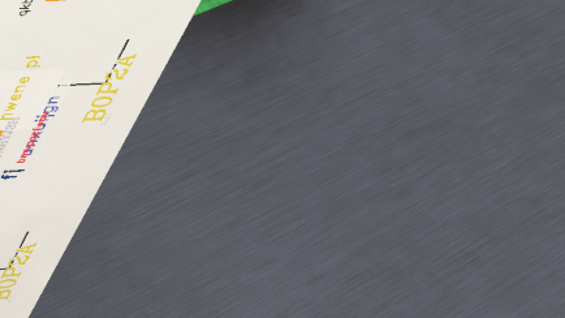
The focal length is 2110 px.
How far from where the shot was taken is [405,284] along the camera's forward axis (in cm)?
50.0

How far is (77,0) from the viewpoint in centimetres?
35.2

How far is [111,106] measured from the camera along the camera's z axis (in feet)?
1.246

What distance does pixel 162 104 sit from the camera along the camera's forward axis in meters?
0.507

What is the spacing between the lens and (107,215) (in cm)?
47.5
